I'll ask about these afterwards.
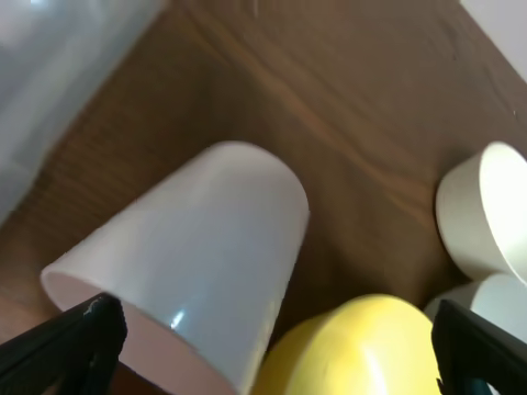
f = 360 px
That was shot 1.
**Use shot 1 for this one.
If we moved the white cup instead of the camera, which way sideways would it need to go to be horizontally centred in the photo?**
left

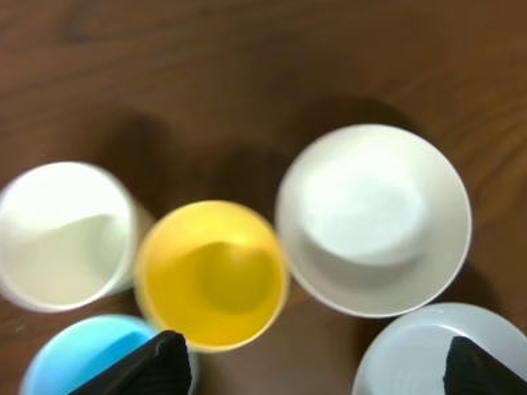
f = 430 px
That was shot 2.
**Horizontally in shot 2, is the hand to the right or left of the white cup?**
right

